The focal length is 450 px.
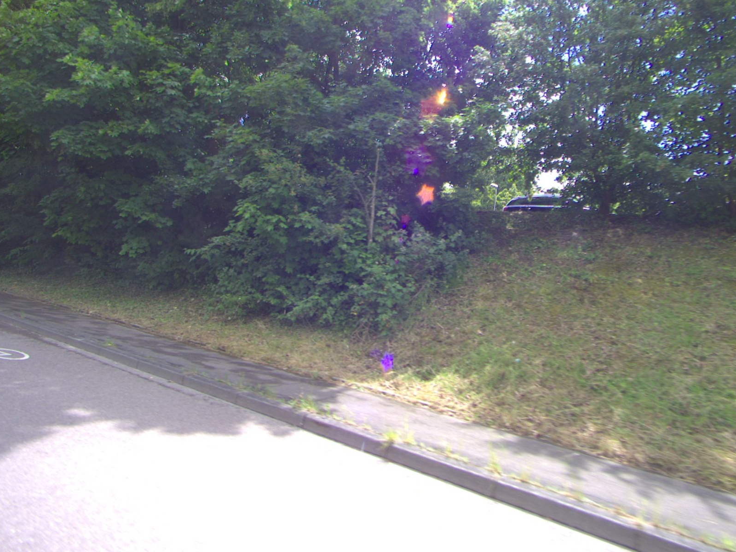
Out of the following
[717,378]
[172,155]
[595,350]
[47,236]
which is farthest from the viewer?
[47,236]

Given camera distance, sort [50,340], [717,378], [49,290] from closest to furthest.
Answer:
[717,378] < [50,340] < [49,290]

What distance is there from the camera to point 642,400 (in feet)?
17.5

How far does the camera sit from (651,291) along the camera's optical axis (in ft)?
26.0

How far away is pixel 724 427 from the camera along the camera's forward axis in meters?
4.70

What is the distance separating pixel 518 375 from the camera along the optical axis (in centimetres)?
620

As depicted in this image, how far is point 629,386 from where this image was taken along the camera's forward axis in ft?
18.6

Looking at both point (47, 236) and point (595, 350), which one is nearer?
point (595, 350)

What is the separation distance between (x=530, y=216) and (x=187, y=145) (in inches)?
358

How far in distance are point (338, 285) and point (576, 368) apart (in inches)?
183

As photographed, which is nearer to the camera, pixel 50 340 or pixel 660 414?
pixel 660 414

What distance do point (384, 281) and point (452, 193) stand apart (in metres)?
2.86

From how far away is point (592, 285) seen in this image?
28.1ft

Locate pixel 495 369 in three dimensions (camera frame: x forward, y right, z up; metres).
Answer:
(6.41, 1.83, -1.29)

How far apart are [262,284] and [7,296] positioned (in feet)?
23.6

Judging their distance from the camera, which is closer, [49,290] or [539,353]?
[539,353]

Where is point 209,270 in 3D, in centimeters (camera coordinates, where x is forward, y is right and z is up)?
(1202, -409, 13)

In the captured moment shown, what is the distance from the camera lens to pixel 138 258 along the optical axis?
1219 cm

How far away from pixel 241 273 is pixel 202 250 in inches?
44.5

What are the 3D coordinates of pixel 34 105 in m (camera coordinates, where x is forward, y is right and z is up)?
(10.19, -7.14, 3.51)

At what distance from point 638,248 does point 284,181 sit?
298 inches

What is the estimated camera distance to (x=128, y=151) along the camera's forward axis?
10.1 metres

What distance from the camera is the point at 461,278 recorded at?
29.8ft
